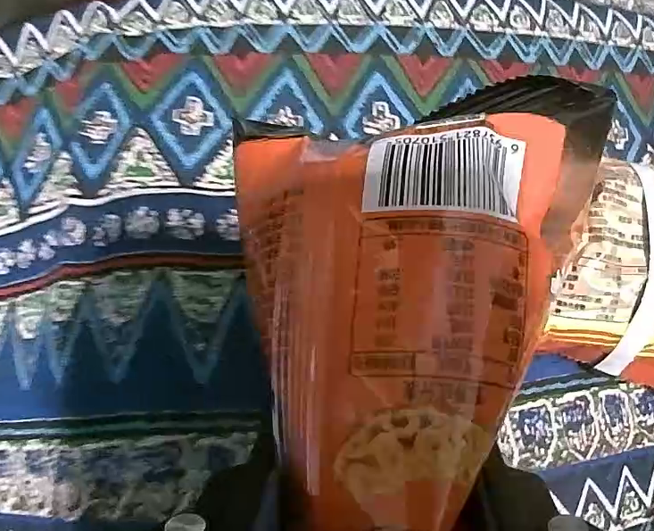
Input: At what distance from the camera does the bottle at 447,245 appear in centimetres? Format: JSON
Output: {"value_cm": null}
Input: Where in the image can you see an orange bag? Format: JSON
Output: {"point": [410, 288]}
Input: Find the patterned cloth. Give the pixel, then the depth in centimetres. Format: JSON
Output: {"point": [126, 254], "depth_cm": 16.9}
